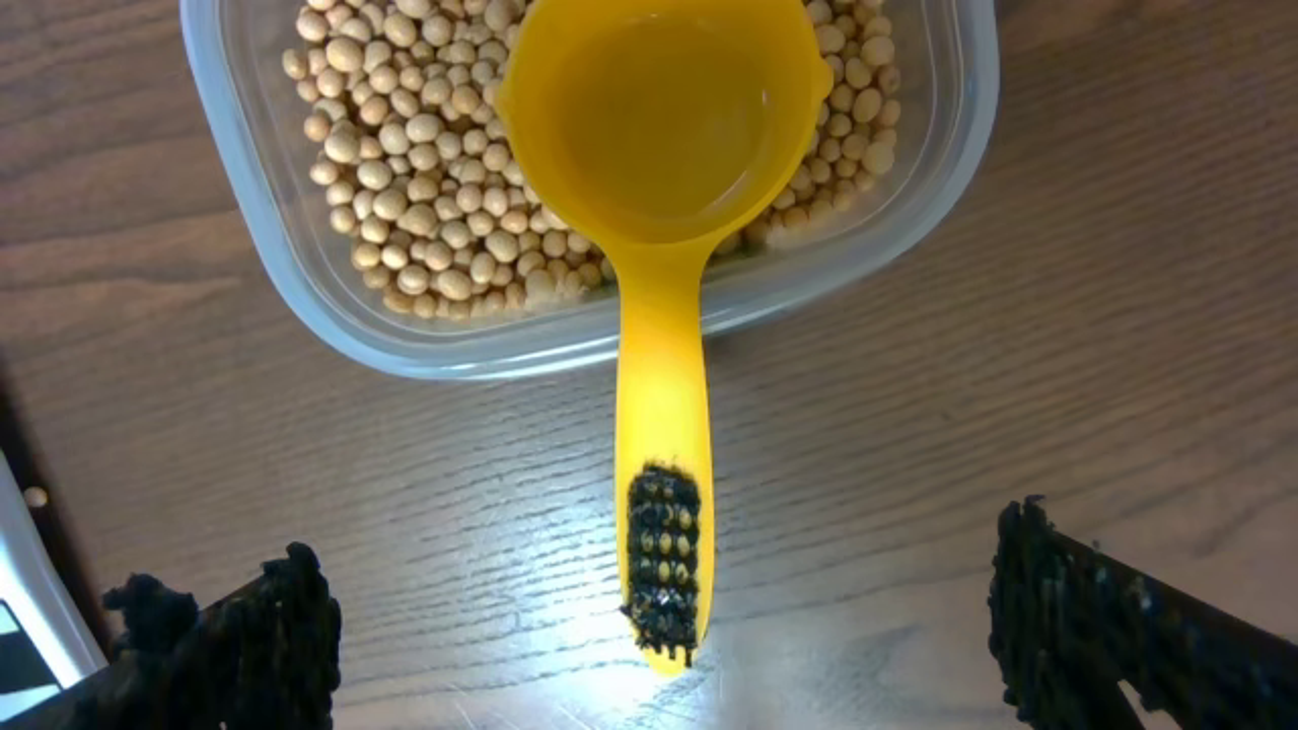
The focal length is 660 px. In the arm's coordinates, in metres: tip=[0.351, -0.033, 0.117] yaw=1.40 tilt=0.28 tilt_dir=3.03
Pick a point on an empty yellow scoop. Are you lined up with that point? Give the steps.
Empty yellow scoop: pixel (660, 122)
Where the gripper would land: (647, 490)
Error right in the image ~ 0.003 m
Error up in the image ~ 0.080 m
Image right, in the arm's axes = (cos(yaw), sin(yaw)) = (cos(1.40), sin(1.40)) = (0.170, 0.985)
Image up, in the arm's axes = (-sin(yaw), cos(yaw)) = (-0.985, 0.170)
Move = error right * image right + error up * image up = 0.003 * (0.170, 0.985) + 0.080 * (-0.985, 0.170) = (-0.078, 0.017) m
New position = tip + move = (0.351, -0.033) + (-0.078, 0.017) = (0.273, -0.016) m
Length of the move = sqrt((-0.078)**2 + 0.017**2) = 0.080 m
Lined up (within 0.02 m)? 0.080 >= 0.02, so no
